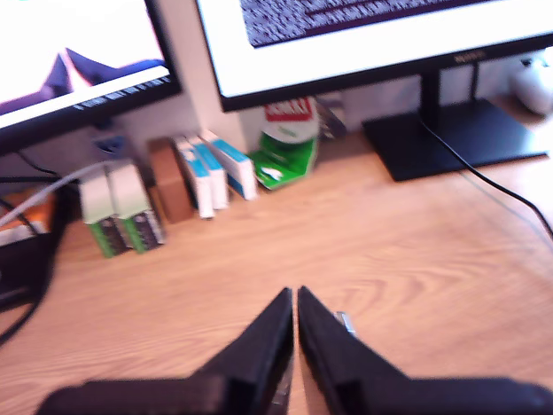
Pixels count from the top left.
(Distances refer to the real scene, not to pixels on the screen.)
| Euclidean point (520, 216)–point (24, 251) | 523mm |
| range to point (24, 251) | 459mm |
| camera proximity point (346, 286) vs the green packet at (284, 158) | point (346, 286) |
